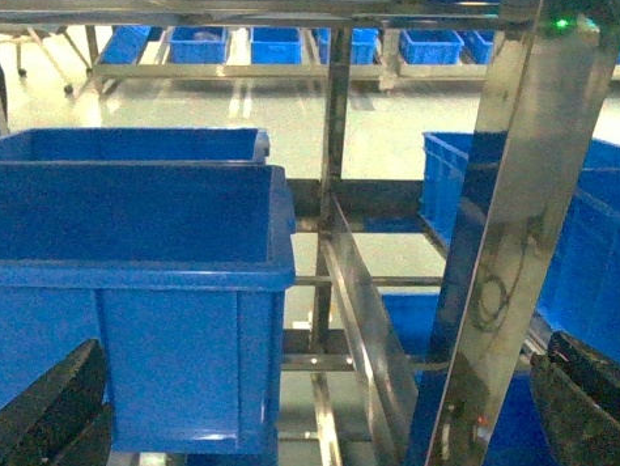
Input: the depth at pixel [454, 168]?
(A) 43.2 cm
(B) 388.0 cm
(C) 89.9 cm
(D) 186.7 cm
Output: (C)
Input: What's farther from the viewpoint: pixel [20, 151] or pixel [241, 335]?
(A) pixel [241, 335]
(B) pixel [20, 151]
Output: (B)
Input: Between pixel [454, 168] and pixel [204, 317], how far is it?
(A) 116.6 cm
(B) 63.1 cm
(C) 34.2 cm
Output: (B)
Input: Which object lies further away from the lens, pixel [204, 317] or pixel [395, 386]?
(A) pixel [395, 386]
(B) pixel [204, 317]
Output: (A)
